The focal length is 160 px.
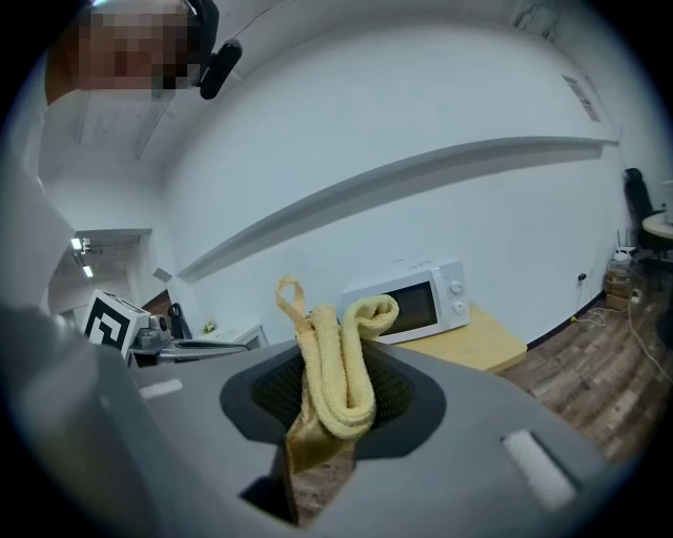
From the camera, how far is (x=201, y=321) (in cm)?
155.9

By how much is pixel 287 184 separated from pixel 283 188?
1.44 inches

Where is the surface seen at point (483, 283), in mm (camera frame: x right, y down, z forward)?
(892, 120, 763)

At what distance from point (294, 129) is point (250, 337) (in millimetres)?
1526

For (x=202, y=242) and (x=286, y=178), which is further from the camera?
(x=202, y=242)

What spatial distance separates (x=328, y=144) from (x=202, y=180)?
4.083ft

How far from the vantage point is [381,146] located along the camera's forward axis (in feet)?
2.292

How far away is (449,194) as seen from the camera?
0.776 metres

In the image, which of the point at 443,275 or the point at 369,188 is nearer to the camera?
the point at 443,275

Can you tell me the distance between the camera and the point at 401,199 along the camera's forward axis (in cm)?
86.3

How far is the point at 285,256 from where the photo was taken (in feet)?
3.694

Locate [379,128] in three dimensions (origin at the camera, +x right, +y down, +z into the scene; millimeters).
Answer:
(226, -721, 684)

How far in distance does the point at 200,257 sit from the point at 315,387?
5.621ft

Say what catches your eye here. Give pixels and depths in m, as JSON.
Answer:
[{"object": "cloth", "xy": [334, 361], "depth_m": 0.070}, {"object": "microwave", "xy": [411, 298], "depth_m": 0.515}]

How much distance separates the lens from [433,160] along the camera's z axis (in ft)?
2.470

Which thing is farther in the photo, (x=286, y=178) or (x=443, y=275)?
(x=286, y=178)

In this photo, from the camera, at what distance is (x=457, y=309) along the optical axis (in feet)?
1.500

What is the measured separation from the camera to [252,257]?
122.1cm
